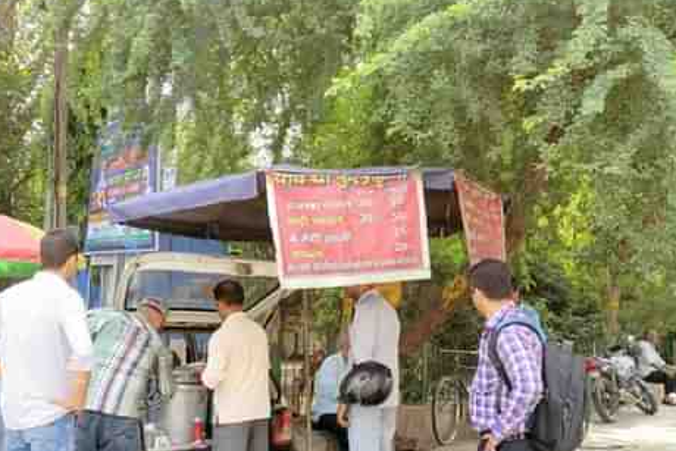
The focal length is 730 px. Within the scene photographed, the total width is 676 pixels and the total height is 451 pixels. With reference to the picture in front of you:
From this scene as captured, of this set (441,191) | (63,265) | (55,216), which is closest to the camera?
(63,265)

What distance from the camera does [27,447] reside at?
3.83 metres

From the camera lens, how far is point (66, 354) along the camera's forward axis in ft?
12.5

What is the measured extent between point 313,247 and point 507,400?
1.41 meters

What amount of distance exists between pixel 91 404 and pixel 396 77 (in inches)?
108

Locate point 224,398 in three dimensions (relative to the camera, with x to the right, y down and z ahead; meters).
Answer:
(-0.70, 1.07, 4.45)

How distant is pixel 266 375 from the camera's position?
4.66 metres

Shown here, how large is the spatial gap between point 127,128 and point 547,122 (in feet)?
12.8

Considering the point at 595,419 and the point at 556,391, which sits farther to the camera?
the point at 595,419

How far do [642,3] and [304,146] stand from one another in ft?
12.6

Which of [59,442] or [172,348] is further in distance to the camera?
[172,348]

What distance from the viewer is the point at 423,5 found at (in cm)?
479

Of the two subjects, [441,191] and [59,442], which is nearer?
[59,442]

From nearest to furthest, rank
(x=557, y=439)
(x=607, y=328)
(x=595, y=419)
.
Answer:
(x=557, y=439) < (x=595, y=419) < (x=607, y=328)

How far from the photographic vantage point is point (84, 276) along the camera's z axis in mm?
14211

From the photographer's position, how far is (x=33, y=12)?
257 inches

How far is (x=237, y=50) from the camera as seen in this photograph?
666cm

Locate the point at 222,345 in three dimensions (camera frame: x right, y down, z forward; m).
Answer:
(-0.71, 0.74, 4.46)

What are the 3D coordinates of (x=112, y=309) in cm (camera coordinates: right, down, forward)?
(-152, 56, 485)

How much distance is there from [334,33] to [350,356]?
2876mm

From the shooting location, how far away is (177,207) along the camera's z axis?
16.3ft

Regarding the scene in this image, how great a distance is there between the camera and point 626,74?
404cm

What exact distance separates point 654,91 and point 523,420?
1.98 metres
